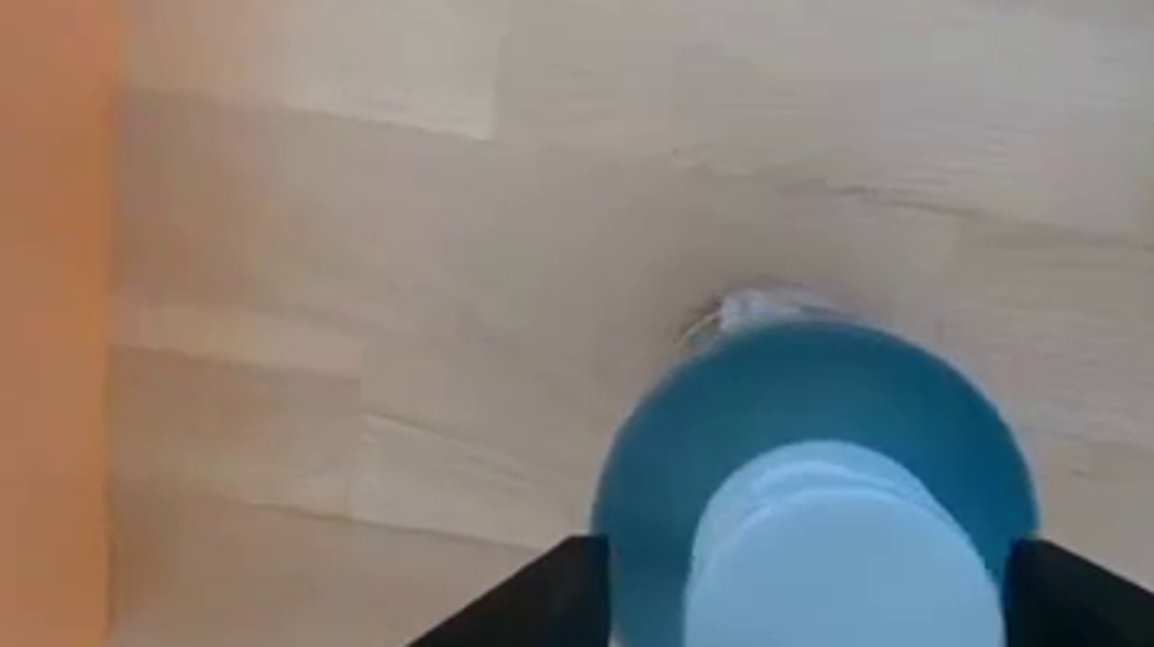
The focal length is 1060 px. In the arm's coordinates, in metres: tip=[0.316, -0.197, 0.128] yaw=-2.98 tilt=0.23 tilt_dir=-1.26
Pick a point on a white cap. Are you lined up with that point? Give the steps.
White cap: pixel (843, 629)
Going straight down, the gripper lands at: (821, 584)
Error right in the image: about 0.000 m
Error up in the image: about 0.003 m
Image right, in the arm's axes = (cos(yaw), sin(yaw)) = (cos(-2.98), sin(-2.98)) = (-0.987, -0.161)
Image up, in the arm's axes = (-sin(yaw), cos(yaw)) = (0.161, -0.987)
Move = error right * image right + error up * image up = 0.000 * (-0.987, -0.161) + 0.003 * (0.161, -0.987) = (0.000, -0.003) m
New position = tip + move = (0.316, -0.197) + (0.000, -0.003) = (0.316, -0.200) m
Length of the move = sqrt(0.000^2 + (-0.003)^2) = 0.003 m
Lined up (within 0.02 m)? 0.003 < 0.02, so yes
